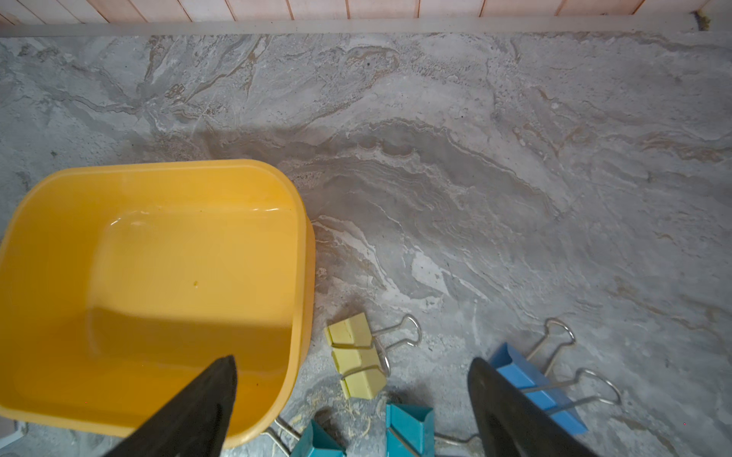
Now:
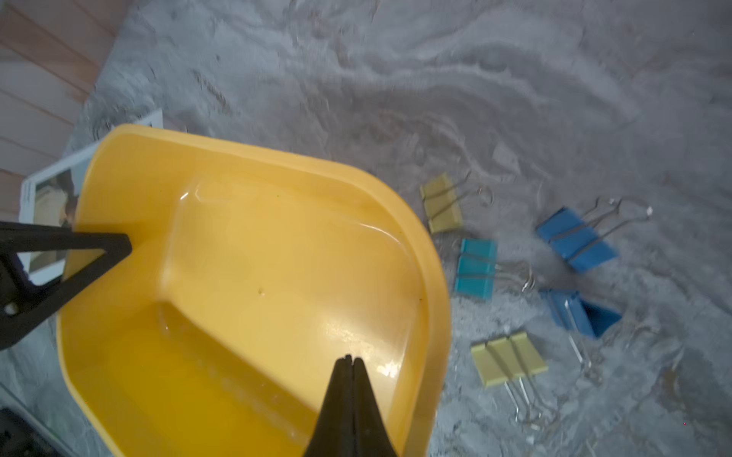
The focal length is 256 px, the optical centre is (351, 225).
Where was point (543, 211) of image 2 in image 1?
[483, 347]
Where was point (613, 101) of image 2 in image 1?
[541, 187]
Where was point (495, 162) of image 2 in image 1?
[415, 281]
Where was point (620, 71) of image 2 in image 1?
[542, 148]
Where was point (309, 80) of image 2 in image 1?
hidden
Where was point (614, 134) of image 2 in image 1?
[549, 230]
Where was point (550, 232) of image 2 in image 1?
hidden
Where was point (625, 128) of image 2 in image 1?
[560, 222]
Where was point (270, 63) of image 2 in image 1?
[121, 158]
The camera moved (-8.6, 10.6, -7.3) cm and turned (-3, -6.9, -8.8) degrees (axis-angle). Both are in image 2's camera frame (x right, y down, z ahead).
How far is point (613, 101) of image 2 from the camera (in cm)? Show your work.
In image 1: (541, 187)
Lens distortion: small, but non-square pixels can throw off triangulation
Estimated depth ≈ 26.5 cm
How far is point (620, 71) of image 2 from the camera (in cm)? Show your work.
In image 1: (542, 148)
Lens distortion: small, but non-square pixels can throw off triangulation
Estimated depth ≈ 26.9 cm
